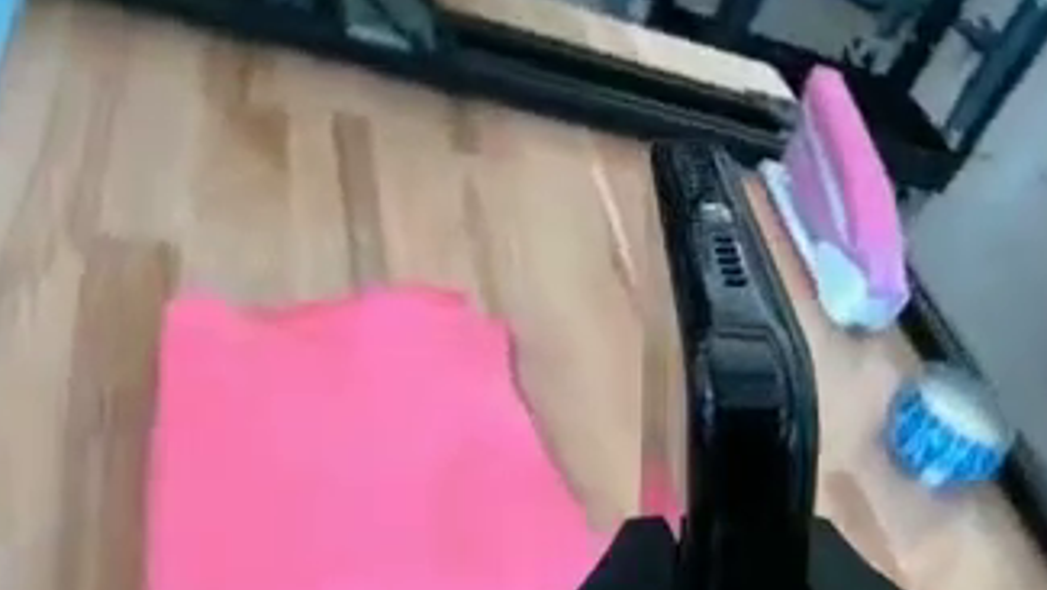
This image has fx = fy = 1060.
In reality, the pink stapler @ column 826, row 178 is 7.0 cm wide.
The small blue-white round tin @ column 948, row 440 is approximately 5.6 cm in width.
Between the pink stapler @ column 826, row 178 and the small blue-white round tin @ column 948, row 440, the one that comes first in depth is the small blue-white round tin.
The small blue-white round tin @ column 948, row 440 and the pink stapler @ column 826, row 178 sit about 20.6 cm from each other.
